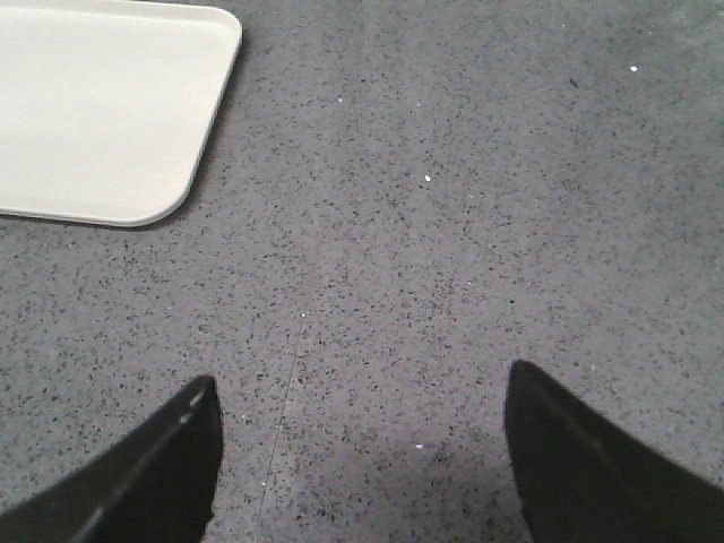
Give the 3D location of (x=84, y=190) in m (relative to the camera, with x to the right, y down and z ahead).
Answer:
(-0.181, -0.045, 0.370)

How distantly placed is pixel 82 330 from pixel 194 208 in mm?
100

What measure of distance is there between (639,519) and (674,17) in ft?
1.756

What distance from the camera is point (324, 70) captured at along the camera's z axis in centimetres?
43.9

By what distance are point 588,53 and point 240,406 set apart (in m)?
0.382

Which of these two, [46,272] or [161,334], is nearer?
[161,334]

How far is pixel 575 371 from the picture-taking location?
1.001 ft

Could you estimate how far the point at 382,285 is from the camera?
0.333 m

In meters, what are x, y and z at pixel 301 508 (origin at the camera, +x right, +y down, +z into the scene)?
(-0.027, 0.119, 0.267)

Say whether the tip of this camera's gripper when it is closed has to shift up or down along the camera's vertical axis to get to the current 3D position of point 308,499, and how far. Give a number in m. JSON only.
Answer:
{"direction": "down", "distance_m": 0.084}

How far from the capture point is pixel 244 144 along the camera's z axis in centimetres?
39.6

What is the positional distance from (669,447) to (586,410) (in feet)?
0.783

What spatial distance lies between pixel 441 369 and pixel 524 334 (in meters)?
0.053

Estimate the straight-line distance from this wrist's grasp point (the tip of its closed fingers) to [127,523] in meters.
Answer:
0.056

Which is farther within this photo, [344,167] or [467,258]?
[344,167]

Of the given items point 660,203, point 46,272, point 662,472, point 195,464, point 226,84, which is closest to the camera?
point 662,472

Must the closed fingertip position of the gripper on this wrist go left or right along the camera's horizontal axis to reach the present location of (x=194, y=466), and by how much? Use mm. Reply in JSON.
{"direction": "left", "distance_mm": 31}

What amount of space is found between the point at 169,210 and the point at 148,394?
0.374 ft

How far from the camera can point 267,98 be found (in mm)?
421

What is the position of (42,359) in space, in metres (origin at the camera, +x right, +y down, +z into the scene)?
(-0.173, 0.055, 0.307)

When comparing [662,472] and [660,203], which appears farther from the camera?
[660,203]

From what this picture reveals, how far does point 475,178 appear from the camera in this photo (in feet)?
1.248

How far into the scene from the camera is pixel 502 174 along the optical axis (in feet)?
1.253

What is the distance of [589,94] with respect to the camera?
426mm

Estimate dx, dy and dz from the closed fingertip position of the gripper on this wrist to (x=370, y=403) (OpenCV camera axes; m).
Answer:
(0.003, 0.045, 0.179)

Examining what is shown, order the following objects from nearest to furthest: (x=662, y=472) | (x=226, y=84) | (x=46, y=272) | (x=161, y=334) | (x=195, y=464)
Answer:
(x=662, y=472), (x=195, y=464), (x=161, y=334), (x=46, y=272), (x=226, y=84)

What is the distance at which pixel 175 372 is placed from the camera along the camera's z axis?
11.93 inches
